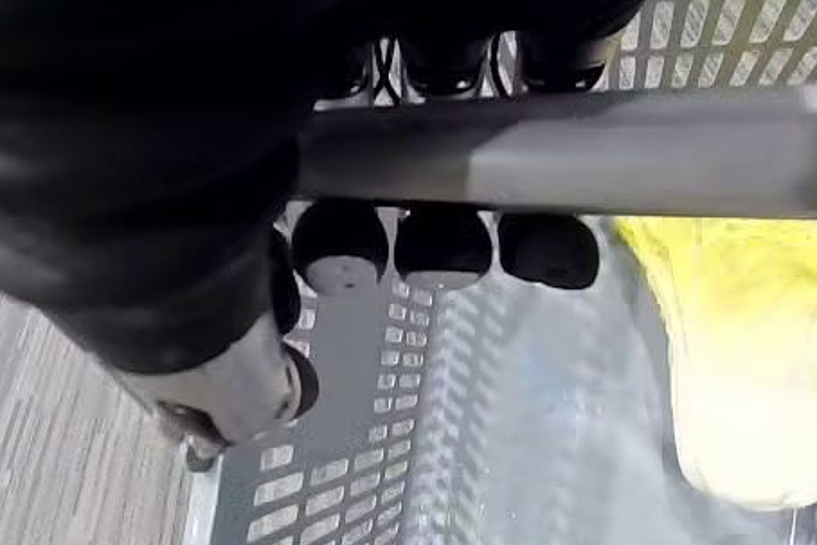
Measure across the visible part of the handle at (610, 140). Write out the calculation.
Actual span ≈ 1.7 cm
Opposite edges: (609, 213), (611, 92)
Apparent span = √((611 − 609)² + (213 − 92)²) = 121 px
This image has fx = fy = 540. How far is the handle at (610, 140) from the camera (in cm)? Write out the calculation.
Distance = focal length × actual span ÷ apparent span = 540 × 1.7 ÷ 121 = 7.6 cm
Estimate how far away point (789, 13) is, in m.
0.179
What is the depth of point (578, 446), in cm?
31.1
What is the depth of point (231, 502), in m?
0.194
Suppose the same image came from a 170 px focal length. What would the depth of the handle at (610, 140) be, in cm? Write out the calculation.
Distance = focal length × actual span ÷ apparent span = 170 × 1.7 ÷ 121 = 2.4 cm
